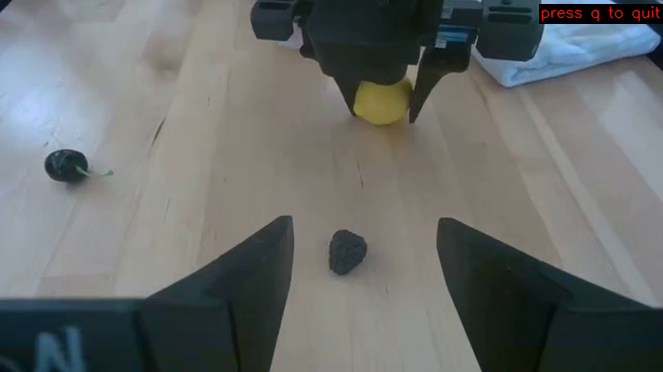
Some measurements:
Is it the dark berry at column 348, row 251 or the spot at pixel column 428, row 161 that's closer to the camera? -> the dark berry at column 348, row 251
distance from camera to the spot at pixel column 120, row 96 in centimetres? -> 30.9cm
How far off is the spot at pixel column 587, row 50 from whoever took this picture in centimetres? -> 30.0cm
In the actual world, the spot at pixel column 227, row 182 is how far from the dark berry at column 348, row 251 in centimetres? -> 10.8cm
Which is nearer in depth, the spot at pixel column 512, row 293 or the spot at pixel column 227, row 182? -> the spot at pixel column 512, row 293
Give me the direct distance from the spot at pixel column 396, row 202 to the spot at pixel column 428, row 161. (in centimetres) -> 4.7cm
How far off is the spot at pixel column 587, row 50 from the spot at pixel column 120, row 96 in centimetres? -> 42.7cm
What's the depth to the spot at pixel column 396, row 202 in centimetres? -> 24.2cm
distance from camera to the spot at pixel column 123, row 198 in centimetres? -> 24.4cm
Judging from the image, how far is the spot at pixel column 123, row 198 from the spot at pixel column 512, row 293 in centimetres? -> 25.8cm
